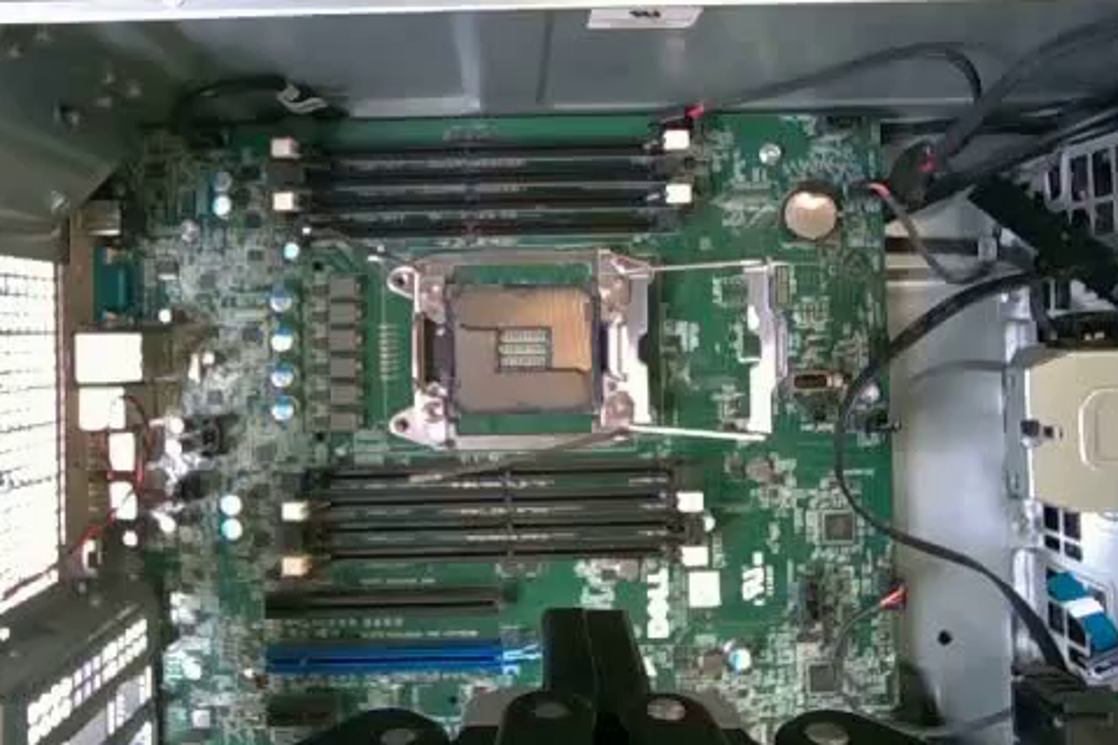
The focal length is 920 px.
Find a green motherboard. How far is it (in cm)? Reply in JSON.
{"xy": [334, 592], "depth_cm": 35.4}
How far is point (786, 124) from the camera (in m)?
0.361
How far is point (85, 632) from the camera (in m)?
0.301
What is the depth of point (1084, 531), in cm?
33.3
